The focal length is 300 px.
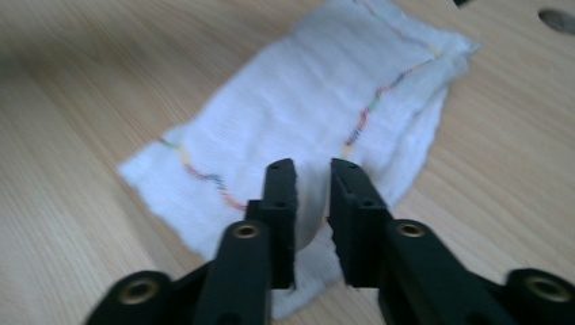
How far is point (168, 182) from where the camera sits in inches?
6.61

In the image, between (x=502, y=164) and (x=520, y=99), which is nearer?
(x=502, y=164)

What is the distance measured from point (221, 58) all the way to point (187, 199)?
0.124 metres

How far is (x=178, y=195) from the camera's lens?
16.4cm

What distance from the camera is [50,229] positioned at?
15.3 centimetres

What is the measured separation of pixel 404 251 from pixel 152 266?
0.432ft

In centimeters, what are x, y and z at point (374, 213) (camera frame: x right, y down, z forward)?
(2.1, 1.2, 7.1)

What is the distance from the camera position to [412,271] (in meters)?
0.055

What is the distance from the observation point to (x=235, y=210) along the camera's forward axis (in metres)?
0.157

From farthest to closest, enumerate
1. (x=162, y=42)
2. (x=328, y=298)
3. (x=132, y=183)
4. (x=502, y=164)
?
(x=162, y=42) → (x=502, y=164) → (x=132, y=183) → (x=328, y=298)

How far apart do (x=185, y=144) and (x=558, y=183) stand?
25.0cm

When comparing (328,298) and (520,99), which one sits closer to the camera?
(328,298)

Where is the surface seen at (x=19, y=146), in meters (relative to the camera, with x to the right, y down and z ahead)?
(-0.160, -0.009, 0.176)

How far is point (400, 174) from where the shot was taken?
0.186 m

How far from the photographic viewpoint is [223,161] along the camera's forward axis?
0.173m

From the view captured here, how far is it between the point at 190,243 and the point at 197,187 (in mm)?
32

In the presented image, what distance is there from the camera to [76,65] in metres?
0.214

